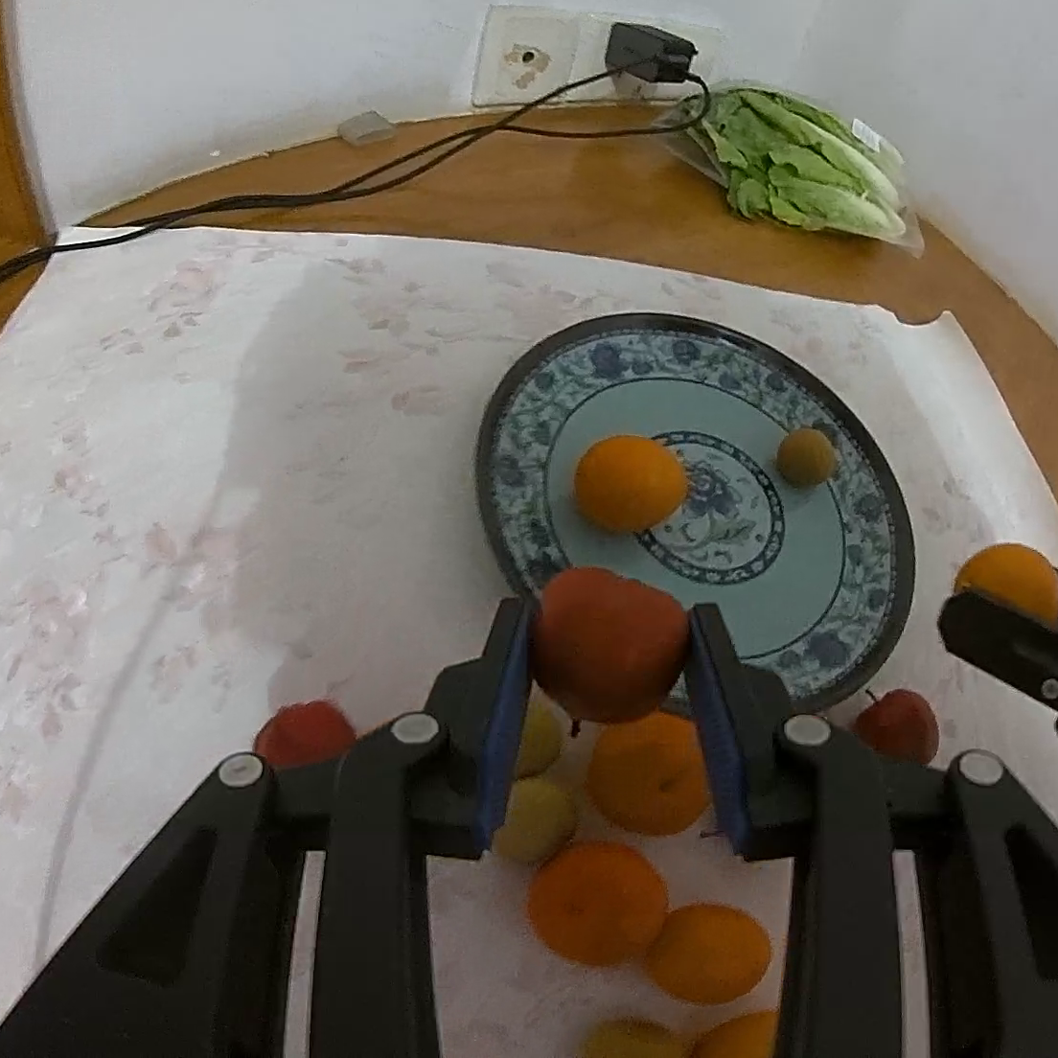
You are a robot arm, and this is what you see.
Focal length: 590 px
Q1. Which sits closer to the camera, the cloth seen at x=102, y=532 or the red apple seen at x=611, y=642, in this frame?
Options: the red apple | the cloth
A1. the red apple

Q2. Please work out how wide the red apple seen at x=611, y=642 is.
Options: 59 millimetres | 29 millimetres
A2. 29 millimetres

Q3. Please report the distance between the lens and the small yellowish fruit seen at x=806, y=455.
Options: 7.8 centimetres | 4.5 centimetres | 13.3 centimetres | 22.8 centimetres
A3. 22.8 centimetres

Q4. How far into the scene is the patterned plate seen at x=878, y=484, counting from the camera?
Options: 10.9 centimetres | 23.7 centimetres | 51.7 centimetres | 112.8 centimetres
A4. 23.7 centimetres

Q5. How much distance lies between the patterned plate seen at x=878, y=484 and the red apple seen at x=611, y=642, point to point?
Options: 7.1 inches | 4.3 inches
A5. 7.1 inches

